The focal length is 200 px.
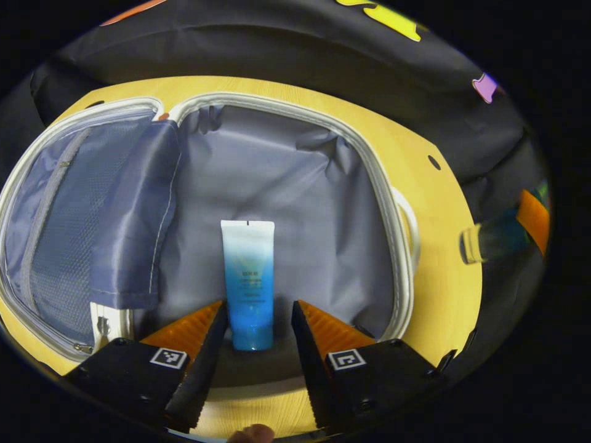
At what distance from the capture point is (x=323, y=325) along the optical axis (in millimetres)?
108

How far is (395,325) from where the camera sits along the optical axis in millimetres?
126

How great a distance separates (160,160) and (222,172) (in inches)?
3.04

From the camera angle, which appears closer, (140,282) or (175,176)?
(140,282)

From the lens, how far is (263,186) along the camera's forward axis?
195mm

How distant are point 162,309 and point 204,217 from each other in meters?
0.102

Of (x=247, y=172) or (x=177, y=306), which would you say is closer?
(x=177, y=306)

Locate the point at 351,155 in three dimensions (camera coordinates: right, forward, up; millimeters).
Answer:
(66, 207, 85)

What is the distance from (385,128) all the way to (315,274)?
16.90 inches

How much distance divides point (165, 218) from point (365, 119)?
1.470ft

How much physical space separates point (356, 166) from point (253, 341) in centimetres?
21.7

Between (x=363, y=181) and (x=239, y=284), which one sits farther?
(x=363, y=181)

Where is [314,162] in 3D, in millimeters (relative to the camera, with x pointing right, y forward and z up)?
(25, 228, 81)

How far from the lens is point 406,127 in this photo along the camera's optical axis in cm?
45.5

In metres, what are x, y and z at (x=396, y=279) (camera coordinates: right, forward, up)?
(0.087, 0.143, -0.054)

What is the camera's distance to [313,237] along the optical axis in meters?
0.194

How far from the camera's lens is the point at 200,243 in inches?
6.02

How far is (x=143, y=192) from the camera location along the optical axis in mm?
94

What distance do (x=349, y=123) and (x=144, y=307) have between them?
1.399 feet

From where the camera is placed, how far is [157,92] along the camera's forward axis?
0.688 ft

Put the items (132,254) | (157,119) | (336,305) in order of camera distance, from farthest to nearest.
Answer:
(336,305)
(157,119)
(132,254)

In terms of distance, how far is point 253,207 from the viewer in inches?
7.23

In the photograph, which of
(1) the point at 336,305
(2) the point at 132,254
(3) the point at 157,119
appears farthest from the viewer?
(1) the point at 336,305
